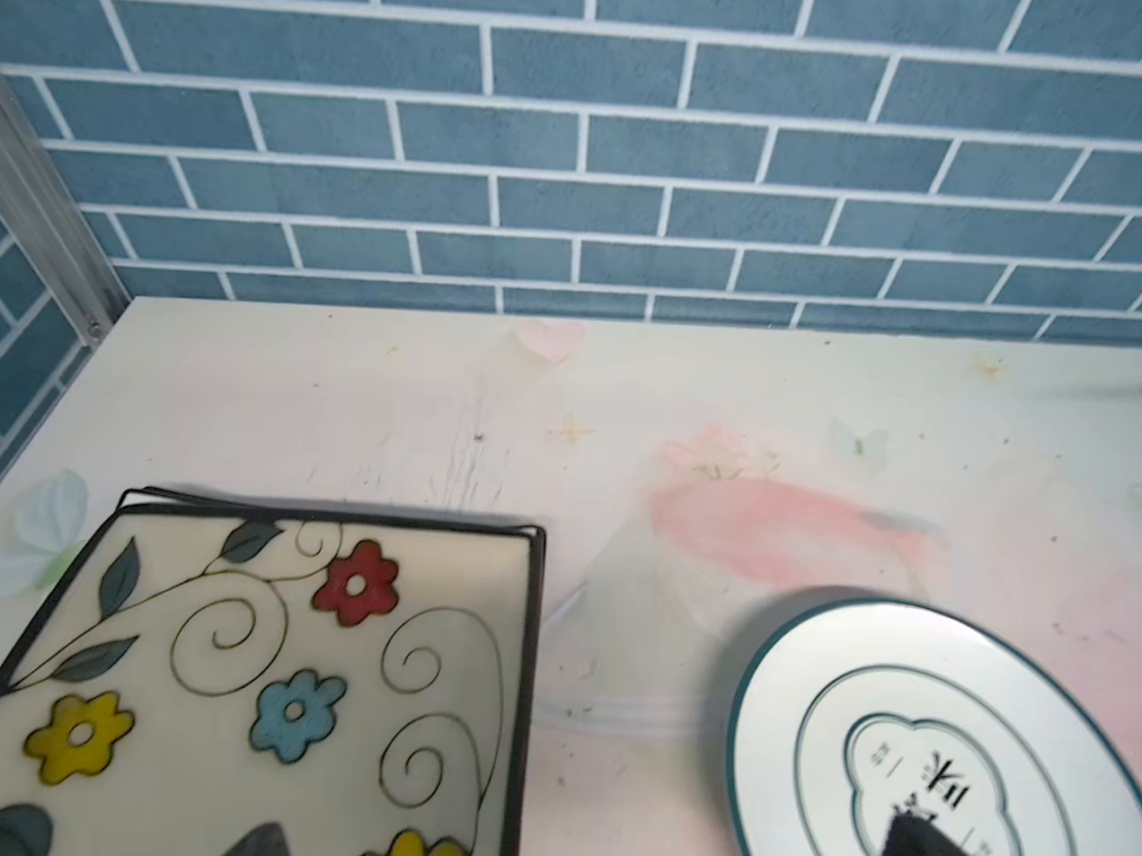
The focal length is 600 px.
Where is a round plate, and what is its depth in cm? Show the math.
Pixel: (891, 710)
Opposite edges: (730, 793), (1140, 793)
Apparent span = 1140 - 730 = 410 px
Real span ≈ 18.6 cm
Depth = focal length * real span / apparent span = 600 * 18.6 / 410 = 27.2 cm
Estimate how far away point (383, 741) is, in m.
0.24
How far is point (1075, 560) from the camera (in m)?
0.36
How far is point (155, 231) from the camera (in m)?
0.45
